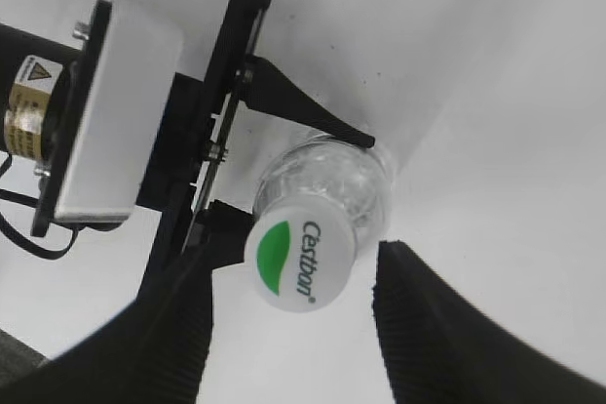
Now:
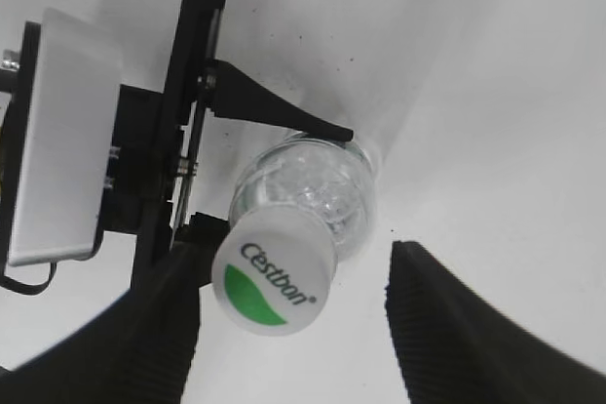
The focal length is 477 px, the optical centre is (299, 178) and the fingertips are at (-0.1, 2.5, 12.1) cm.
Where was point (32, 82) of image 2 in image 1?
[99, 54]
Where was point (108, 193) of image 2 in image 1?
[149, 166]
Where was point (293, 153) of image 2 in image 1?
[318, 152]
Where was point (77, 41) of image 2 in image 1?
[144, 22]
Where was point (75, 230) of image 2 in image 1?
[118, 195]
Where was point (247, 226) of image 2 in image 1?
[281, 208]
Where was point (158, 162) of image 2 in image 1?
[192, 144]
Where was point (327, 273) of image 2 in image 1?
[348, 264]
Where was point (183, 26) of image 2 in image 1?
[228, 22]
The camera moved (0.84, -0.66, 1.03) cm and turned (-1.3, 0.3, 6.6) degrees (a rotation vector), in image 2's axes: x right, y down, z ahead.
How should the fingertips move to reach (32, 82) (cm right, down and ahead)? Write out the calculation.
Same point in image 1: (99, 54)
Lens distortion: small
Without the rotation = (99, 54) rotated by (1.3, -0.3, -6.6) degrees = (81, 66)
Shift in x = 81 - 32 = 49 px
Pixels from centre = 81 - 299 = -218 px
Depth = (focal length × move right - pixels from centre × move ahead) / shift = (477 × 0.84 - (-218) × 1.03) / 49 = (400.68 - (-224.54)) / 49 = 625.22 / 49 = 12.8 cm
Right of the camera = (x - centre x) × depth / focal length = (32 - 299) × 12.8 / 477 = -7.2 cm
Down from the camera = (y - centre y) × depth / focal length = (82 - 178) × 12.8 / 477 = -2.6 cm
Offset = (right, down, depth) - fingertips = (-7.2, -2.6, 12.8) - (-0.1, 2.5, 12.1) = (-7.1, -5.1, 0.7) cm
Is that point where the fingertips would close? no
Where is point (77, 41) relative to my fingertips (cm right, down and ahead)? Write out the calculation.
Same point in image 1: (144, 22)
Lens distortion: small
Without the rotation = (144, 22) rotated by (1.3, -0.3, -6.6) degrees = (122, 29)
Shift in x = 122 - 77 = 45 px
Pixels from centre = 122 - 299 = -177 px
Depth = (focal length × move right - pixels from centre × move ahead) / shift = (477 × 0.84 - (-177) × 1.03) / 45 = (400.68 - (-182.31)) / 45 = 582.99 / 45 = 13.0 cm
Right of the camera = (x - centre x) × depth / focal length = (77 - 299) × 13.0 / 477 = -6.1 cm
Down from the camera = (y - centre y) × depth / focal length = (41 - 178) × 13.0 / 477 = -3.7 cm
Offset = (right, down, depth) - fingertips = (-6.1, -3.7, 13.0) - (-0.1, 2.5, 12.1) = (-6.0, -6.2, 0.9) cm
Is that point where the fingertips would close? no
